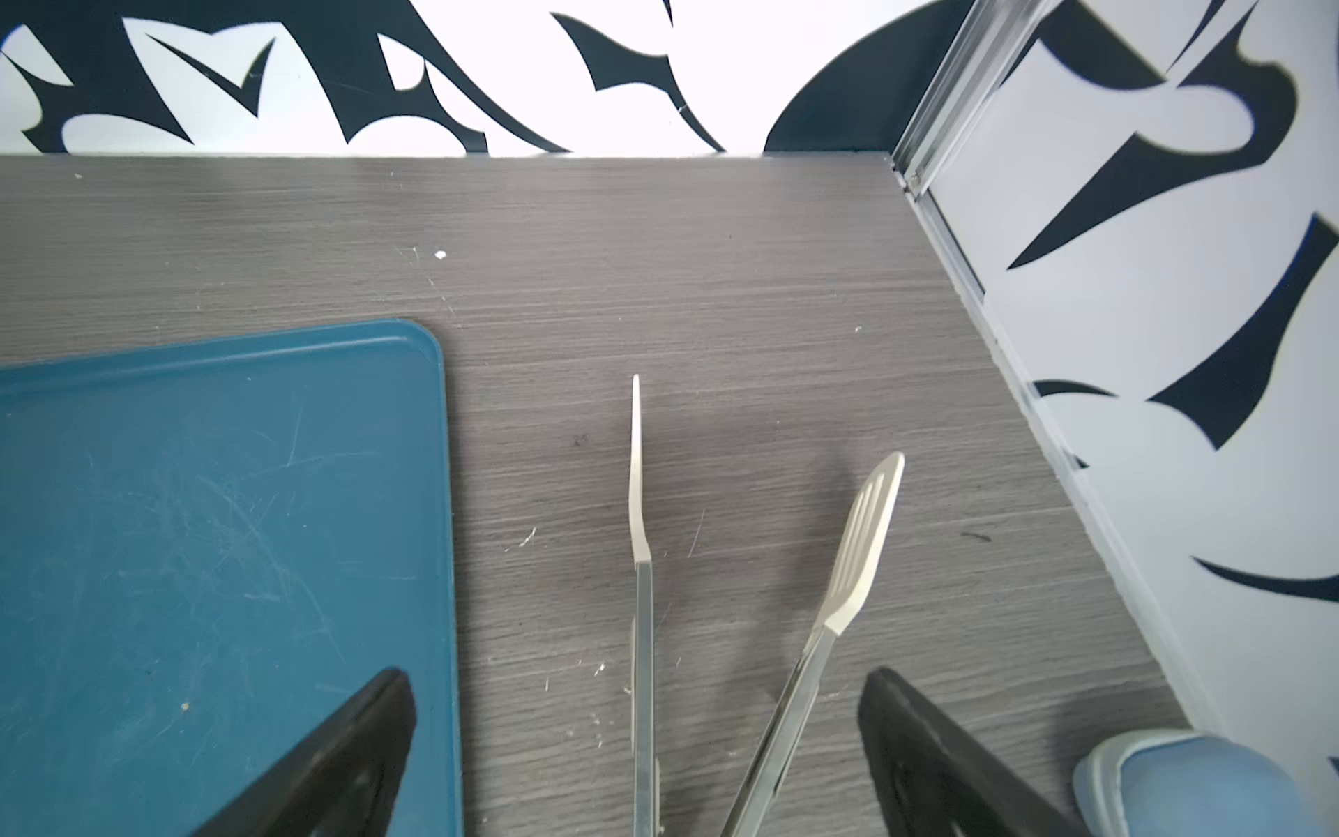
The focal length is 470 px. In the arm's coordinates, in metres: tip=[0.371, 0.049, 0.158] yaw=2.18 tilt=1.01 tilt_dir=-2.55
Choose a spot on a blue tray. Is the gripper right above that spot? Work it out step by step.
Blue tray: at (225, 495)
Where the gripper would land: (624, 712)
Error right in the image ≈ -0.208 m
Error up in the image ≈ 0.092 m
Image right, in the arm's axes = (cos(yaw), sin(yaw)) = (cos(2.18), sin(2.18)) = (-0.572, 0.820)
Image up, in the arm's axes = (-sin(yaw), cos(yaw)) = (-0.820, -0.572)
Move = error right * image right + error up * image up = -0.208 * (-0.572, 0.820) + 0.092 * (-0.820, -0.572) = (0.044, -0.223) m
Goal = tip + move = (0.371, 0.049) + (0.044, -0.223) = (0.415, -0.174) m
Length of the move = sqrt(0.044^2 + (-0.223)^2) = 0.227 m
Lined up (within 0.02 m)? 0.227 >= 0.02, so no
